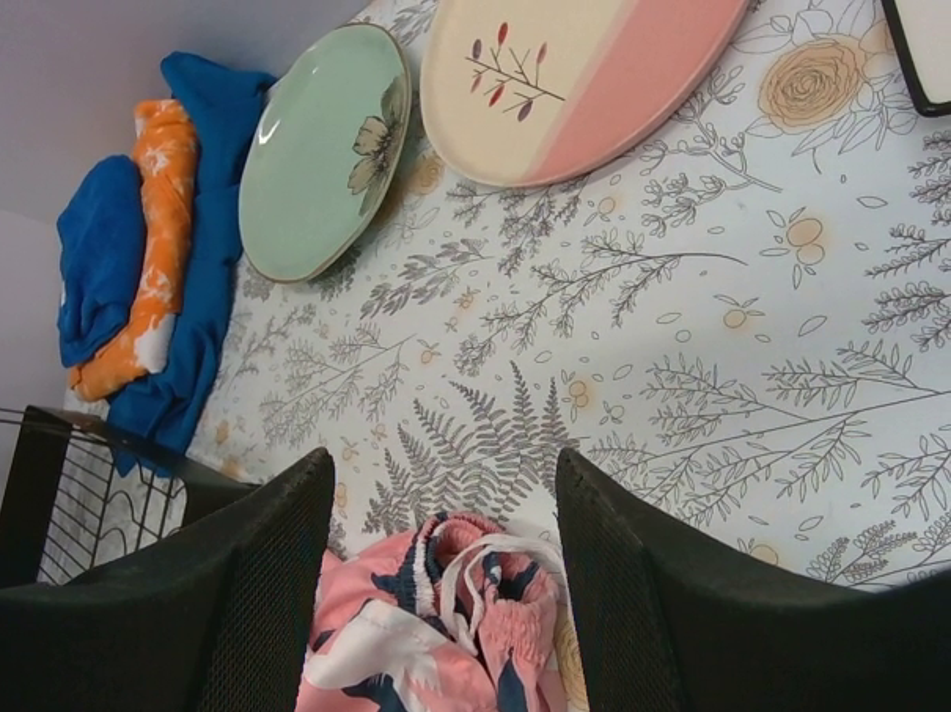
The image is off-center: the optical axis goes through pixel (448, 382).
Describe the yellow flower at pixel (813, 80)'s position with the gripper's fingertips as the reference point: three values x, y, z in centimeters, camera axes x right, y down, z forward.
(15.3, -14.4, 10.4)

